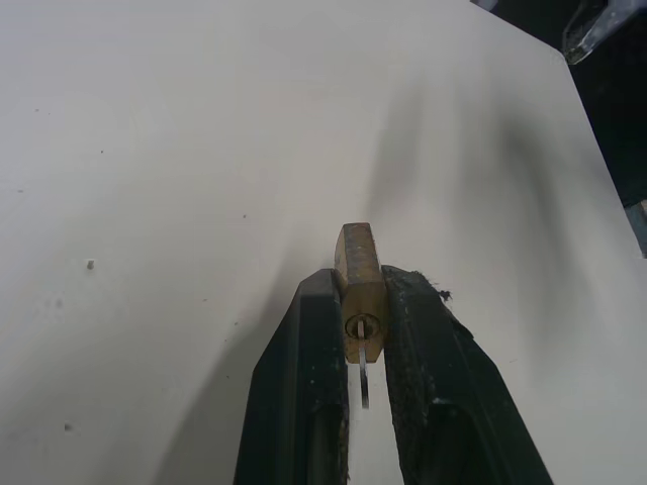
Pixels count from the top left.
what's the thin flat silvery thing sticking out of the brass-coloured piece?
It looks like a key seen edge-on.
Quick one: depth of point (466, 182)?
23.0 centimetres.
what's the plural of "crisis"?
crises
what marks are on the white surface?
small dark specks
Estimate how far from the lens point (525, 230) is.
22.6 centimetres.
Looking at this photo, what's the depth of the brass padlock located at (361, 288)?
8.5 centimetres.
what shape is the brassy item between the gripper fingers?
It's a blocky shape with flat sides and angled edges.
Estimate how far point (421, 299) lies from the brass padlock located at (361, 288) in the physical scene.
1.3 centimetres.
